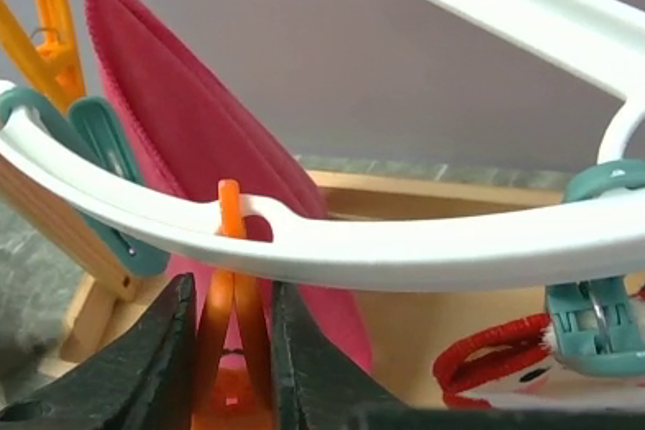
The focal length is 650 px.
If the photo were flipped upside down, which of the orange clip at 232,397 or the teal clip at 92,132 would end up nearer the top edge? the orange clip
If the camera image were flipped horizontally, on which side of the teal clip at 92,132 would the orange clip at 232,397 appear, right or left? left
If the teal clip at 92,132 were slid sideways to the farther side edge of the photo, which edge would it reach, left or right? right
